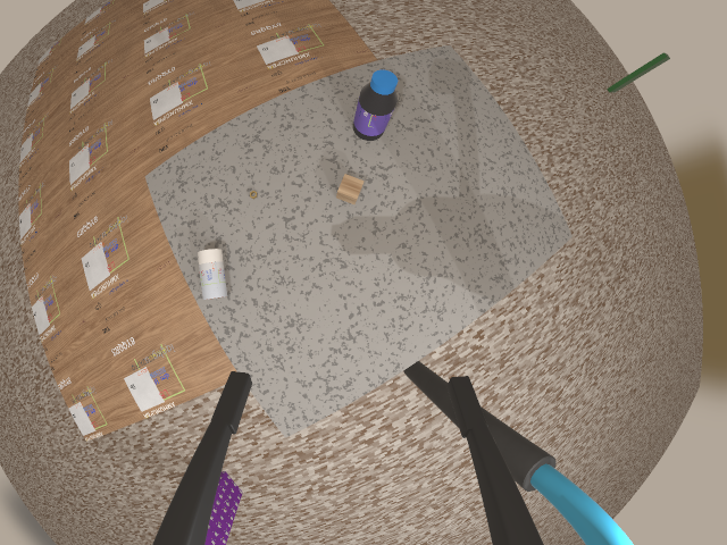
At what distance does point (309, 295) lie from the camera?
1.183 feet

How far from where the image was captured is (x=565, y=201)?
1451mm

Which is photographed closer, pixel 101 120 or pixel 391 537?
pixel 101 120

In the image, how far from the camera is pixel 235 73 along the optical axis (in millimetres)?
355

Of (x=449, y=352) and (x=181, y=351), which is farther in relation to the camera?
(x=449, y=352)

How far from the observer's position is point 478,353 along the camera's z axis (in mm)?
1309

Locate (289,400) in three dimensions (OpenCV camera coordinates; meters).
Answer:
(-0.101, 0.174, 0.350)

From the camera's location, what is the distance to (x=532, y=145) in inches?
56.35

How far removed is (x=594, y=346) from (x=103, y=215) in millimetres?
2399

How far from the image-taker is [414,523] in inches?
48.04

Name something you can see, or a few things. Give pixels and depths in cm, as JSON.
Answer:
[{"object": "bottle", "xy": [375, 106], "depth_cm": 29.7}, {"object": "cube", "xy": [349, 189], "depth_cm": 34.7}, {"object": "battery", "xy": [211, 274], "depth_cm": 31.2}]

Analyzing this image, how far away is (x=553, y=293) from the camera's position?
1.40 m

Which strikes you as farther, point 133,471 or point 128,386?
point 133,471

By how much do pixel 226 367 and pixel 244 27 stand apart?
59.2 centimetres

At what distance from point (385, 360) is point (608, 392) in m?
2.33

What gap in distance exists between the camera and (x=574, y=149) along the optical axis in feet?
4.93

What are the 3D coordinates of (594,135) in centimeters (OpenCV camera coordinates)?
(188.0, -111.3, 156.8)

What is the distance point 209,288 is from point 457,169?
0.39m
